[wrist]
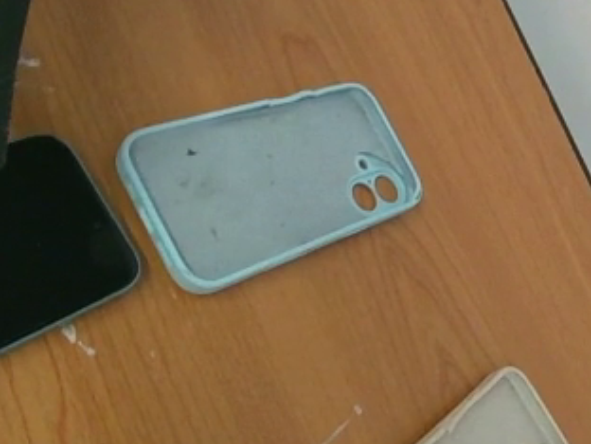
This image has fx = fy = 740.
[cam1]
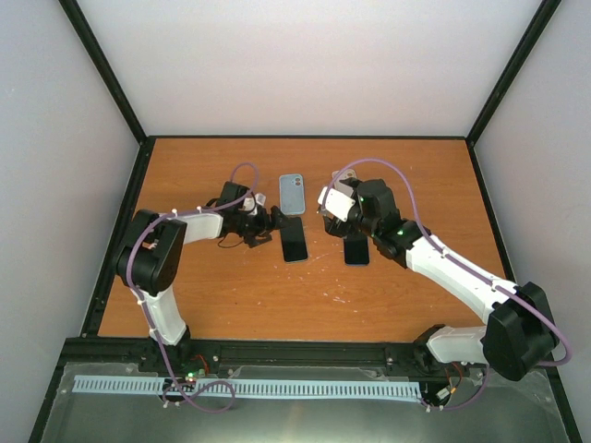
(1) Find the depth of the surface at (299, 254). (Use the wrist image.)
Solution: 349 millimetres
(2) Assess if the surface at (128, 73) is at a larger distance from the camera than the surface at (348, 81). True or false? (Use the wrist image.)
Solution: false
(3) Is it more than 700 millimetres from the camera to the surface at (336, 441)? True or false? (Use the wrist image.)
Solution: false
